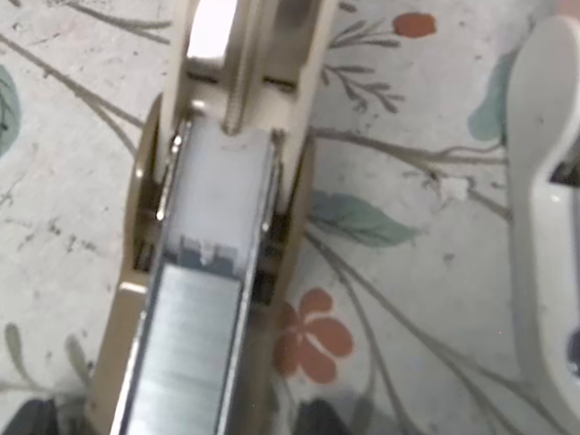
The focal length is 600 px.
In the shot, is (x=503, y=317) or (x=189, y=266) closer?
(x=189, y=266)

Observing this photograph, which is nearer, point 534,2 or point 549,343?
point 549,343

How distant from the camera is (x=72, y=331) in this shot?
10.7cm

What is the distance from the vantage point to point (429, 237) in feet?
0.402

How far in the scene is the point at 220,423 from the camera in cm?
9.0

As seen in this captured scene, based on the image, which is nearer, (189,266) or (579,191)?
(189,266)

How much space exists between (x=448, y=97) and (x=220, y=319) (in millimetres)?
69

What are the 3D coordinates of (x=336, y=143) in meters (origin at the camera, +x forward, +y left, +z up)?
(0.125, -0.008, 0.014)

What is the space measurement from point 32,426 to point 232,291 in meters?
0.033

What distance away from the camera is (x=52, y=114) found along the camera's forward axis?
11.6cm

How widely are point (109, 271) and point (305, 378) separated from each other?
38mm

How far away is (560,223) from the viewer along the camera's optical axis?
116mm

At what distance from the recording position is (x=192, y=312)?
0.092 metres

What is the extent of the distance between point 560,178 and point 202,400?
7.2 centimetres

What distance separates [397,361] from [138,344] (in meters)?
0.047

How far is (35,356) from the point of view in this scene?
104 mm

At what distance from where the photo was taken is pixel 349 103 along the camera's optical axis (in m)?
0.128

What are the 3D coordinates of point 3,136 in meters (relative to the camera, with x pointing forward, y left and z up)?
(0.113, 0.058, 0.015)

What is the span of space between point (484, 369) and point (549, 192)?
0.031 metres

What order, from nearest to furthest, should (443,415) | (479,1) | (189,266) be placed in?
(189,266), (443,415), (479,1)

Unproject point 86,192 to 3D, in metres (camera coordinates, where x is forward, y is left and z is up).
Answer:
(0.113, 0.040, 0.004)

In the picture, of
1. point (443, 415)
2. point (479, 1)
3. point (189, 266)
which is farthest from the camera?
point (479, 1)

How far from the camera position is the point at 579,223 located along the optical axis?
0.114m
